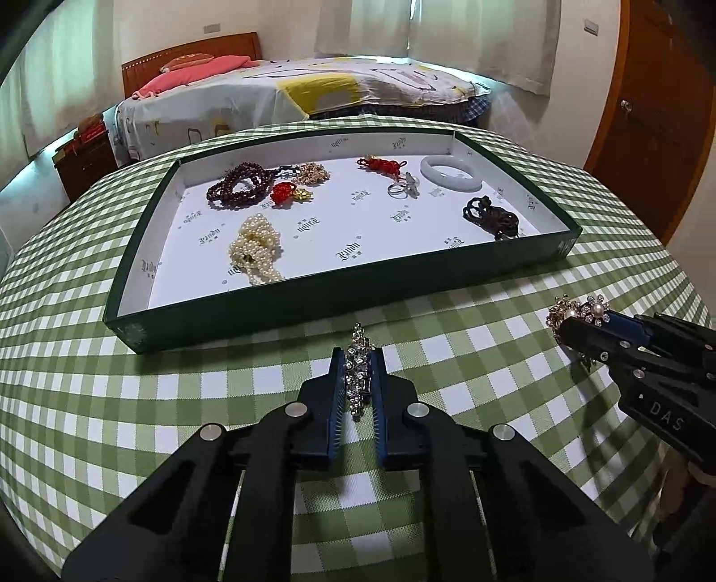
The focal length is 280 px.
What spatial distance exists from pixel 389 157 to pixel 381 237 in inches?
5.92

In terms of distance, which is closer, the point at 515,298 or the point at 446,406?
the point at 446,406

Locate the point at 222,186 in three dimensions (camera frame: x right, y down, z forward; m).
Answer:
(-0.126, -0.096, 0.221)

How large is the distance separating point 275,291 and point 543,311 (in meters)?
0.17

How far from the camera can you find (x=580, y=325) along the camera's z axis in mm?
120

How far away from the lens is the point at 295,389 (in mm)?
119

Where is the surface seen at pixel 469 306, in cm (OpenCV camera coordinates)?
(6.6, 1.0, 15.5)

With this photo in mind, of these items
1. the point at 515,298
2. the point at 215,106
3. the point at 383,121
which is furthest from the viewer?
the point at 215,106

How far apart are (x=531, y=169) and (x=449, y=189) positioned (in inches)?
8.80

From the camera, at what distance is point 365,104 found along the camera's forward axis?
0.56m

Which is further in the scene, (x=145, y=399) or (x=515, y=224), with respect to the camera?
(x=515, y=224)

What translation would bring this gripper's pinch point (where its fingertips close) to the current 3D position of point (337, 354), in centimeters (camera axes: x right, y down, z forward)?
(-0.8, -0.7, -1.6)

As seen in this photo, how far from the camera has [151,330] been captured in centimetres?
10.8

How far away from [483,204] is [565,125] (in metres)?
1.60

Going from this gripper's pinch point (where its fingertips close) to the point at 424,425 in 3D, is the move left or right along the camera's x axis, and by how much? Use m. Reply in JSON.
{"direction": "right", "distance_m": 0.019}

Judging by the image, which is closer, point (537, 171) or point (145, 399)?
point (145, 399)

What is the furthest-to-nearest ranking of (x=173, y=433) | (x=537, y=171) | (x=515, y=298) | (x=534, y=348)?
(x=537, y=171), (x=515, y=298), (x=534, y=348), (x=173, y=433)

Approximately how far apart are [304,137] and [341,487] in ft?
0.96

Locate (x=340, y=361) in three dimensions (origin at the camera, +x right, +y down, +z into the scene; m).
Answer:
(-0.007, 0.029, 0.109)

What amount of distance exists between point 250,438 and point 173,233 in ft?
0.63

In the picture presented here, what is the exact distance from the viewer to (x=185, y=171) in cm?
22.9

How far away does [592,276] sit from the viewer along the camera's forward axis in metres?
0.18

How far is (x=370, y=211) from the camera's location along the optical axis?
0.21 meters

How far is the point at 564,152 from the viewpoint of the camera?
1132 millimetres

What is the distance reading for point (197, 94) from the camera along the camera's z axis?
517mm

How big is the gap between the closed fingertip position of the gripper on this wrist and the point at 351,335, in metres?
0.01

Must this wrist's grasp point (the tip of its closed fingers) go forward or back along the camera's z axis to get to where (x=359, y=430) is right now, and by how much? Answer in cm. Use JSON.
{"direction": "back", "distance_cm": 2.2}
